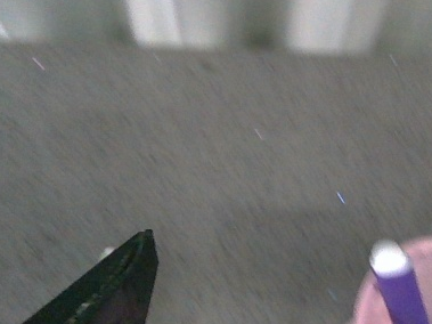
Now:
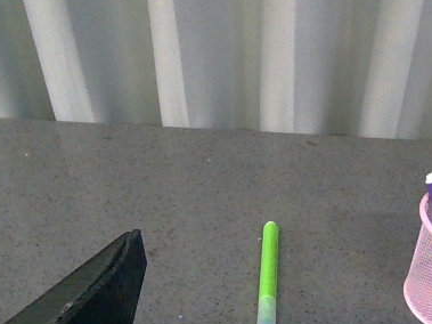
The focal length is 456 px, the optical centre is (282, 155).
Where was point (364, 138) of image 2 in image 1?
[292, 54]
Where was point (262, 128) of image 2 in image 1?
[135, 37]
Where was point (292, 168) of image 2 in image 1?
[171, 119]
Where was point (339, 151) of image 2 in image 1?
[250, 80]
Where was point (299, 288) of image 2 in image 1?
out of view
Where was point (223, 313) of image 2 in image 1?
out of view
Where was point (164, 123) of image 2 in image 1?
out of view
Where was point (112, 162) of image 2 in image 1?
out of view
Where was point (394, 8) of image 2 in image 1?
out of view
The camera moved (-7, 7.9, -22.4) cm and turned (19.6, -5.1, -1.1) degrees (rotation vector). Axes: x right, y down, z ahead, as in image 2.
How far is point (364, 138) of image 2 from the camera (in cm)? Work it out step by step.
Same point in image 1: (292, 54)
Lens distortion: small
Without the rotation = (292, 54) rotated by (-19.6, 5.1, 1.1) degrees = (333, 212)
Parallax in y = 212 - 138 = 74 px
Pixels from centre = 212 - 155 = 57 px
Depth = (focal length × move down - pixels from centre × move ahead) / parallax = (456 × 7.9 - 57 × (-22.4)) / 74 = (3602.4 - (-1276.8)) / 74 = 4879.2 / 74 = 65.9 cm
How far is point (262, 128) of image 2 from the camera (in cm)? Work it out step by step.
Same point in image 1: (135, 37)
Lens distortion: small
Without the rotation = (135, 37) rotated by (-19.6, 5.1, 1.1) degrees = (183, 194)
Parallax in x = 183 - 262 = -79 px
Pixels from centre = 183 - 282 = -99 px
Depth = (focal length × move right - pixels from centre × move ahead) / parallax = (456 × (-7) - (-99) × (-22.4)) / (-79) = (-3192 - 2217.6) / (-79) = -5409.6 / (-79) = 68.5 cm
